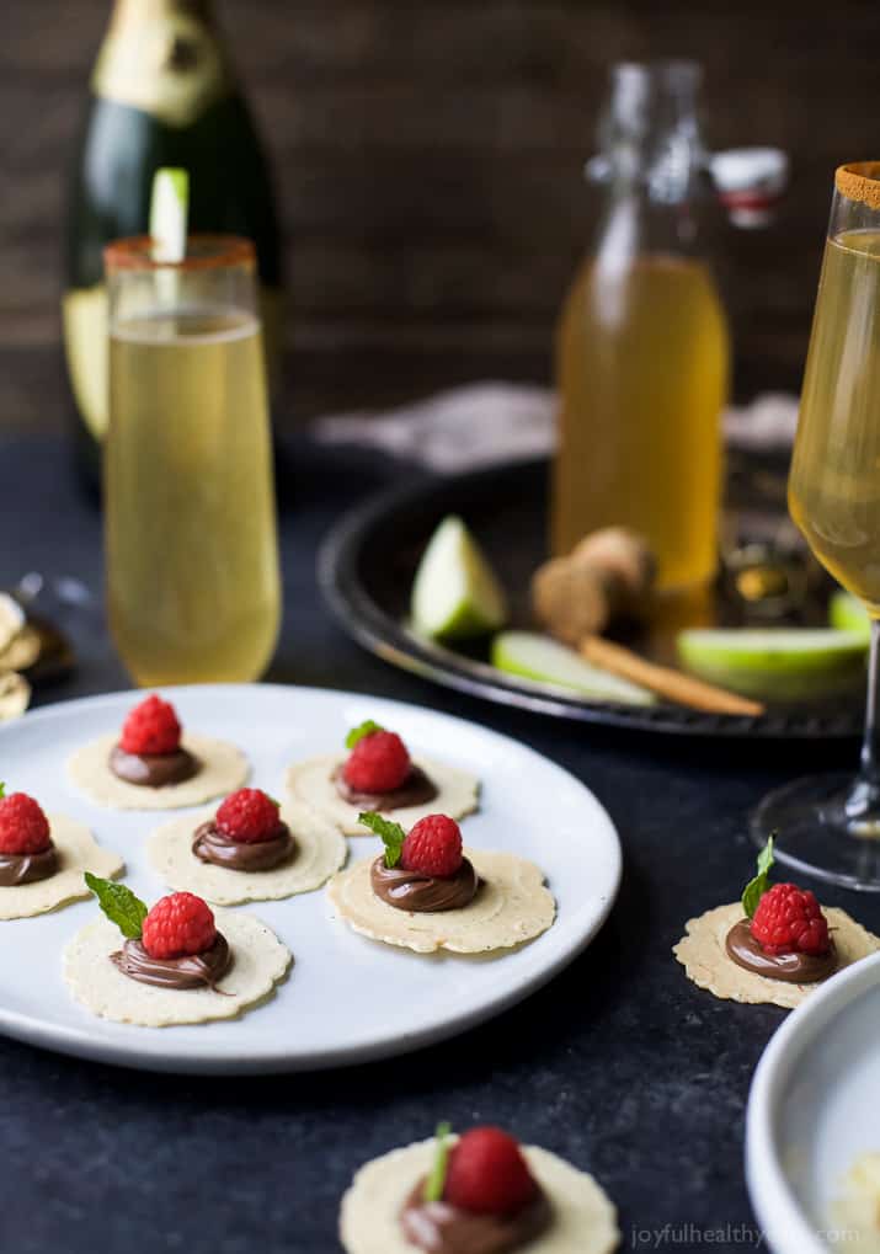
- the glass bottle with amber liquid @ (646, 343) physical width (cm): 6.4
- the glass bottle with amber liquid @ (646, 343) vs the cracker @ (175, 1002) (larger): glass bottle with amber liquid
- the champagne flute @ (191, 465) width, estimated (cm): 5.4
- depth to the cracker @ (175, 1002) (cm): 64.0
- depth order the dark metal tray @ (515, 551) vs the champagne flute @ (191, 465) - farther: dark metal tray
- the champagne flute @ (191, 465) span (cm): 14.8
